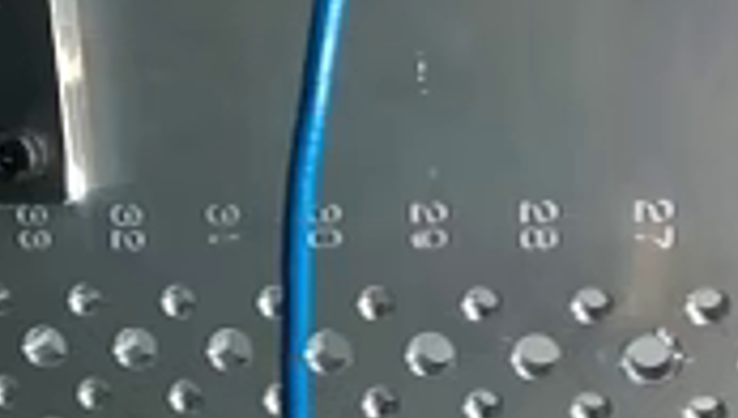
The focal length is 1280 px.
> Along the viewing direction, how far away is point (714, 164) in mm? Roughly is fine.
227
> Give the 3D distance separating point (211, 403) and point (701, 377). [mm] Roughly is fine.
94
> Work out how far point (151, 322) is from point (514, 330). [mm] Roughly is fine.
72
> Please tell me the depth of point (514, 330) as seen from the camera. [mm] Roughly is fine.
239
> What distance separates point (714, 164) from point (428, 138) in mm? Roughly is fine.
50
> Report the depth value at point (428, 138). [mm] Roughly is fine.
236
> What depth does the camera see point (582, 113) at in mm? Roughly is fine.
230
